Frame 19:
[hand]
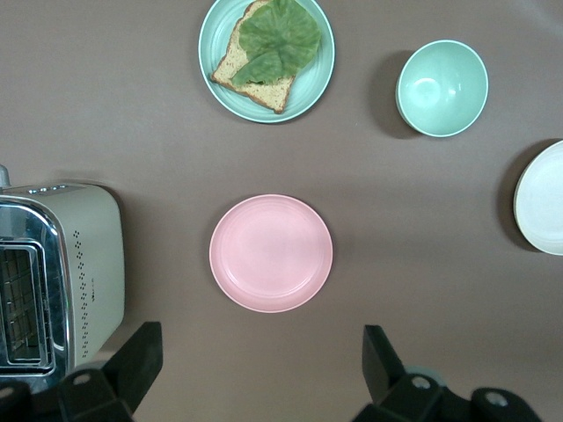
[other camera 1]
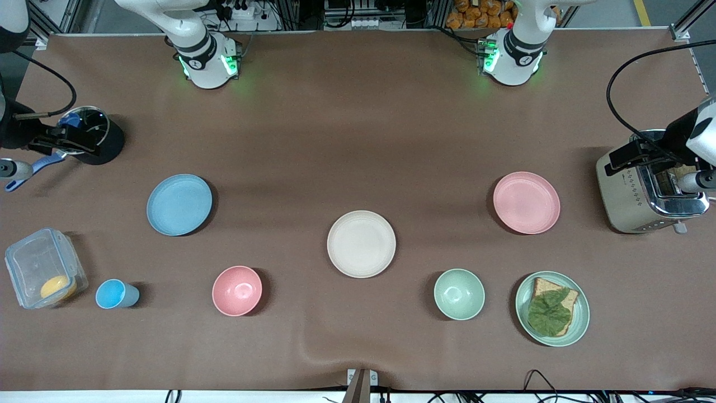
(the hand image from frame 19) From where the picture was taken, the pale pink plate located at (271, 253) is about 56.9 cm away.
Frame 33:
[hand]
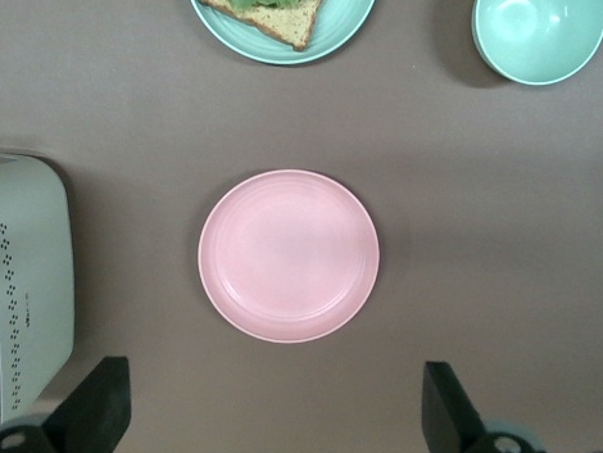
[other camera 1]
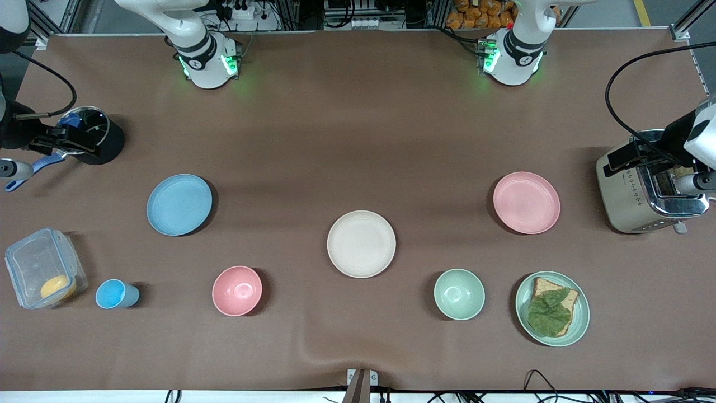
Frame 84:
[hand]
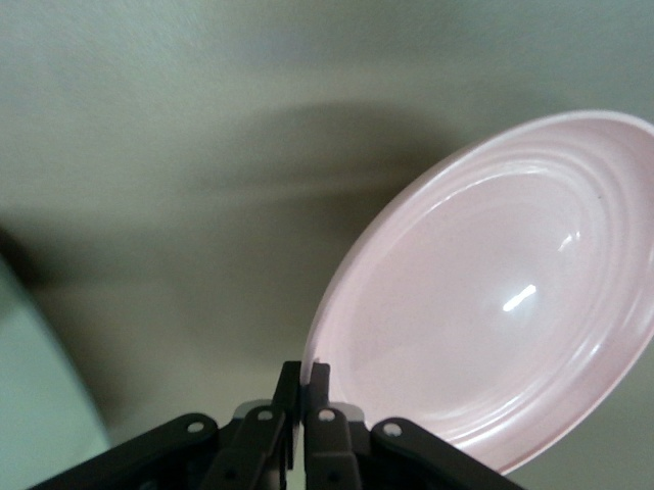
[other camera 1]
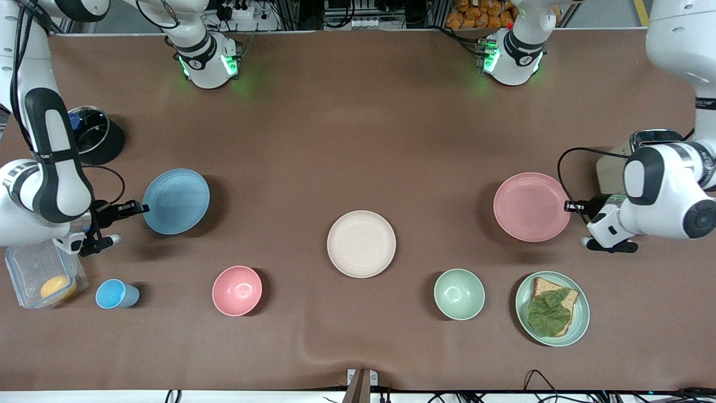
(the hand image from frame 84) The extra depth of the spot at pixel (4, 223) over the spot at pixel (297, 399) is 9.5 cm.
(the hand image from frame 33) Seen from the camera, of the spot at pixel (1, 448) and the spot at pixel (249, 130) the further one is the spot at pixel (249, 130).
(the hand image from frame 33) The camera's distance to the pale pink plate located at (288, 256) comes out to 56.9 cm.
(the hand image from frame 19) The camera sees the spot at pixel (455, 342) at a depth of 61.9 cm.
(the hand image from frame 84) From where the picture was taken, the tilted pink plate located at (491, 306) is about 19.0 cm away.
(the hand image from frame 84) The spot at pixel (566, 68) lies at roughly 22.7 cm from the camera.
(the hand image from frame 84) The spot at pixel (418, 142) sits 24.1 cm from the camera.
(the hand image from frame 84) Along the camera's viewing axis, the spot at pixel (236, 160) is 23.5 cm out.
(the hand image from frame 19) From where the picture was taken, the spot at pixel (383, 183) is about 56.1 cm away.
